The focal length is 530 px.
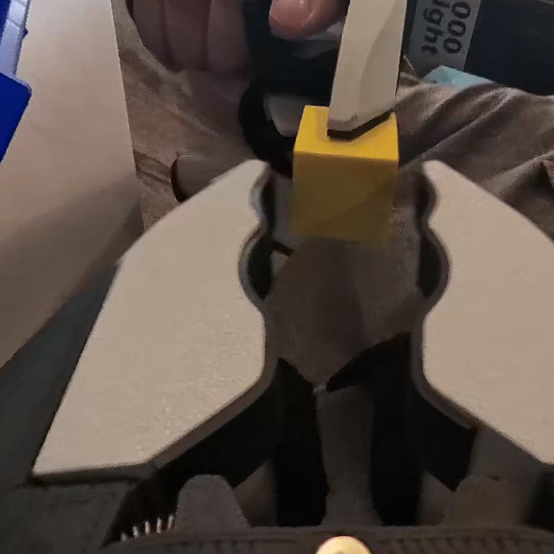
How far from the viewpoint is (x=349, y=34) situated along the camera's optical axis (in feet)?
0.430

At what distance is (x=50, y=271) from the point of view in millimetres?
354

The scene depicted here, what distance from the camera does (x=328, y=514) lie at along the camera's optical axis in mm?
361

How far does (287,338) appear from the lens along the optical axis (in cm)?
40.1

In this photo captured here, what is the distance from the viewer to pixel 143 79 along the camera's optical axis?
212.1 cm

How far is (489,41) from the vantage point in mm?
222

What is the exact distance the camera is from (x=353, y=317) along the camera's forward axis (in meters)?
0.389

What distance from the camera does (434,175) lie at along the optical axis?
0.367 ft

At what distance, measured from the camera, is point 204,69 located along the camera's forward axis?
0.736 ft

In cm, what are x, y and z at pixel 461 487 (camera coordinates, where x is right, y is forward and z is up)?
(2.1, 6.1, -2.3)

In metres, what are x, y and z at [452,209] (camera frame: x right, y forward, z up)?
(0.036, 0.101, 0.014)
